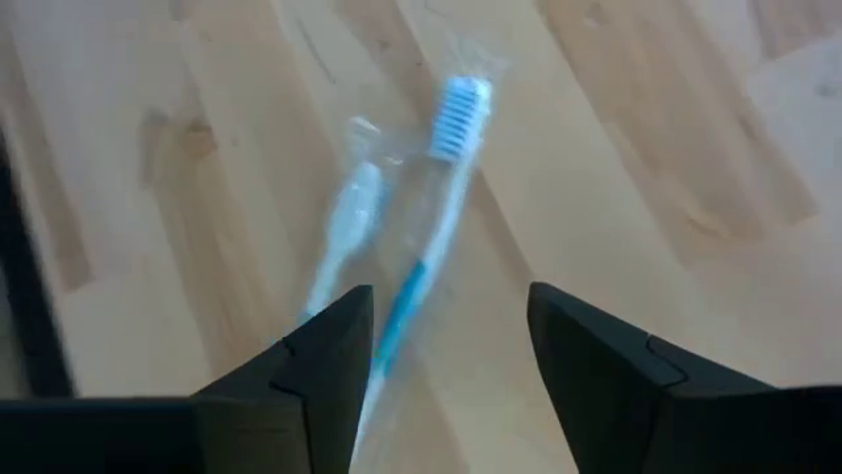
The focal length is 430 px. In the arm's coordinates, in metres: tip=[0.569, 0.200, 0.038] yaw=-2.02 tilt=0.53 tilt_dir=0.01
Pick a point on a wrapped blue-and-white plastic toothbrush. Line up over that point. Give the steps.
Wrapped blue-and-white plastic toothbrush: at (447, 217)
Spot straight below the gripper: (475, 300)
Gap right in the image ~ -0.009 m
Gap up in the image ~ 0.027 m
Image right, in the arm's axes = (cos(yaw), sin(yaw)) = (cos(-2.02), sin(-2.02)) = (-0.434, -0.901)
Image up, in the arm's axes = (-sin(yaw), cos(yaw)) = (0.901, -0.434)
Move = gap right * image right + gap up * image up = -0.009 * (-0.434, -0.901) + 0.027 * (0.901, -0.434) = (0.028, -0.004) m
Target = tip + move = (0.569, 0.200) + (0.028, -0.004) = (0.597, 0.196) m
Distance to move = sqrt(0.028**2 + (-0.004)**2) = 0.028 m
Already lined up (within 0.02 m)? 0.028 >= 0.02, so no
